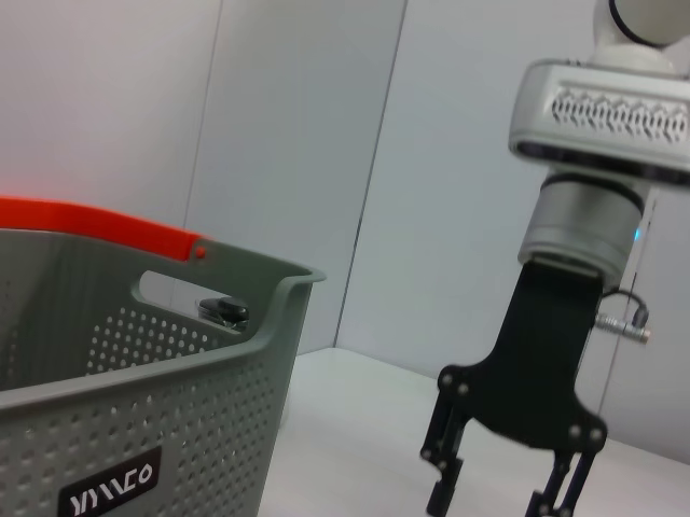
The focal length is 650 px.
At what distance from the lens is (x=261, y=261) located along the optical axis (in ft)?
1.53

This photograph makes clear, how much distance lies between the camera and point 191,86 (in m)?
0.64

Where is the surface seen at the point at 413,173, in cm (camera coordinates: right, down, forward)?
(10.9, -13.0, 95.5)

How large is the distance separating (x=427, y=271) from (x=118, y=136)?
20.19 inches

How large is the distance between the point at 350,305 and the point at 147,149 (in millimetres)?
476

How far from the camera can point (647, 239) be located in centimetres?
84.7

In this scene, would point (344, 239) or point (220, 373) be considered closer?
point (220, 373)

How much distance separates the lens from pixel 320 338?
98.1 cm

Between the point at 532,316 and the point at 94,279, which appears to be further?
the point at 94,279

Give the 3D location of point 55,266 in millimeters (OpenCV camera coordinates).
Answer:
(-228, 3, 533)

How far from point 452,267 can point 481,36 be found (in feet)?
1.06

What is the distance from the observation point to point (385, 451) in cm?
66.3

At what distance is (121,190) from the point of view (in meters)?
0.60

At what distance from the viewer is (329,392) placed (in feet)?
2.64

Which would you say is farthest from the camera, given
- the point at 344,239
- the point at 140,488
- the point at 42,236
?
the point at 344,239

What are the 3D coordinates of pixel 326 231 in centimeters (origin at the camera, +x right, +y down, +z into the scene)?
(-1.7, -4.5, 91.4)

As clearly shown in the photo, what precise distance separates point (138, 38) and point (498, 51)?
0.52 m

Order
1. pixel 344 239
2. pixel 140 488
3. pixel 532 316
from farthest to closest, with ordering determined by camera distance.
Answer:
1. pixel 344 239
2. pixel 532 316
3. pixel 140 488

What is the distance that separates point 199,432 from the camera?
1.117 ft

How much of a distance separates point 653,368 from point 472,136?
0.39 metres

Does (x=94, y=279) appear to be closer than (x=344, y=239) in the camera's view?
Yes

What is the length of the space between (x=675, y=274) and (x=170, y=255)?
64.4cm

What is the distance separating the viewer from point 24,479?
0.25 metres
